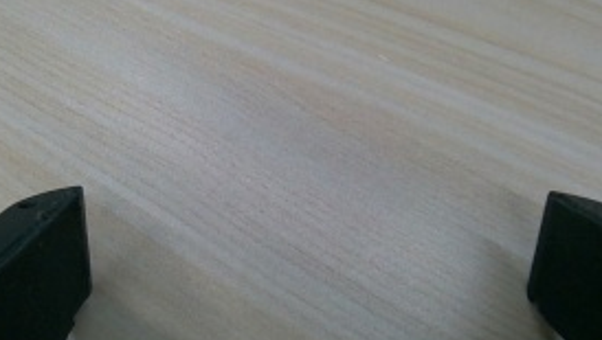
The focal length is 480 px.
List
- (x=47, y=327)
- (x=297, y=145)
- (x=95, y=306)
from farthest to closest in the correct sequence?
(x=297, y=145) > (x=95, y=306) > (x=47, y=327)

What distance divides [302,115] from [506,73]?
5.6cm

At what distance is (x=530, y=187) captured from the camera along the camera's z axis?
11.4cm

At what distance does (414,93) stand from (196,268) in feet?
0.228

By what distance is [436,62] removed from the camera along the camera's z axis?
0.427ft

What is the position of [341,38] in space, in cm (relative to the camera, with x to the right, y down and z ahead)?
(1.1, -3.6, 13.2)

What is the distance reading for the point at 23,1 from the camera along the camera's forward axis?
0.131 metres

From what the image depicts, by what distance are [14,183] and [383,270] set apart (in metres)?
0.086

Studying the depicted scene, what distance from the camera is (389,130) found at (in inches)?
4.69

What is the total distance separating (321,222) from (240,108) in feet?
0.117

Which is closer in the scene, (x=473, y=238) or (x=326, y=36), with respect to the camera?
(x=473, y=238)

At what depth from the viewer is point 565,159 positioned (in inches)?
4.67

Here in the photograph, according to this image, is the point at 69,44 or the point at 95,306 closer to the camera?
the point at 95,306

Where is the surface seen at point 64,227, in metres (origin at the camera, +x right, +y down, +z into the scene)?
(-0.037, 0.009, 0.071)

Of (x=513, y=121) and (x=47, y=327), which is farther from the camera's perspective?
(x=513, y=121)

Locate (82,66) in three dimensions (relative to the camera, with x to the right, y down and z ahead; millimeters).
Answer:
(-58, -27, 122)

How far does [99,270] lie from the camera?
9.8 cm

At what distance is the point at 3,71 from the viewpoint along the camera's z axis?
0.119 metres

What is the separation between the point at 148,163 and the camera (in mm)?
110

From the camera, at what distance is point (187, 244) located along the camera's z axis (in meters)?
0.102

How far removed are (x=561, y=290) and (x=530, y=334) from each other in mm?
23

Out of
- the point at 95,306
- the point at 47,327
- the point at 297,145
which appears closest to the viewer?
the point at 47,327
